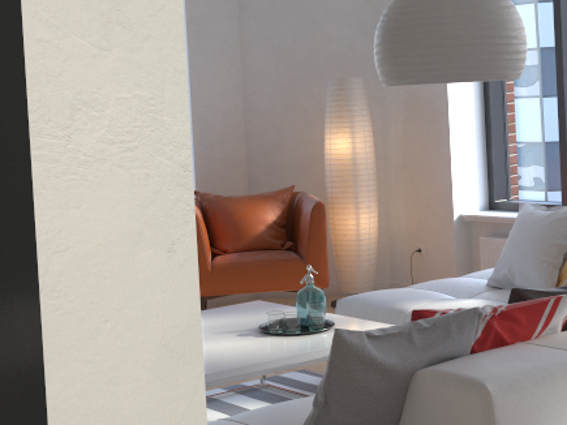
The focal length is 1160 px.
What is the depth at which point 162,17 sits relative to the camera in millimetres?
967

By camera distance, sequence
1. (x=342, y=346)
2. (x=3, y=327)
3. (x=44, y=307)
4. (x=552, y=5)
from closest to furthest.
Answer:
(x=44, y=307), (x=3, y=327), (x=342, y=346), (x=552, y=5)

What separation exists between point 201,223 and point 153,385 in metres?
6.11

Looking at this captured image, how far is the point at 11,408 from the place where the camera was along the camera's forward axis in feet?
3.21

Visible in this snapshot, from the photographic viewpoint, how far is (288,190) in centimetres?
764

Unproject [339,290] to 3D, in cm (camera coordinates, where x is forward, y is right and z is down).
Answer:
(793, 38, 53)

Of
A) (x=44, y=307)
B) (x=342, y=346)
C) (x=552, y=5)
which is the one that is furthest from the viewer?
(x=552, y=5)

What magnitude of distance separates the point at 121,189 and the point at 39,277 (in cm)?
10

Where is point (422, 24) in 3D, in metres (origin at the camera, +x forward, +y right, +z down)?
(4.31, 0.52, -0.71)

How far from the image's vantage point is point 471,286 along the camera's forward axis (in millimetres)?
5925

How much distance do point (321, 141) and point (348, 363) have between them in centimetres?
535

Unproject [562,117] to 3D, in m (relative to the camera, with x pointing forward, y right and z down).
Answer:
(7.35, 1.76, -0.60)

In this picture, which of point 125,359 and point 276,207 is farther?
point 276,207

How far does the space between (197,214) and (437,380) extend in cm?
421

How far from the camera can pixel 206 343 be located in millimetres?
4807

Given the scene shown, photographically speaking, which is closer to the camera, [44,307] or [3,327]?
[44,307]

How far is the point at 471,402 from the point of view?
2898 millimetres

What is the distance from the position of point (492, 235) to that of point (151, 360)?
6.86 metres

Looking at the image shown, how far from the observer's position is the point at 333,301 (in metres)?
8.02

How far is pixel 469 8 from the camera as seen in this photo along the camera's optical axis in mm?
4300

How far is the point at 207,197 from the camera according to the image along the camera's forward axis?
24.8 feet

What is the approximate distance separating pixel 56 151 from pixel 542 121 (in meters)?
7.00

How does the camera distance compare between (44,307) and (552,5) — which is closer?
(44,307)
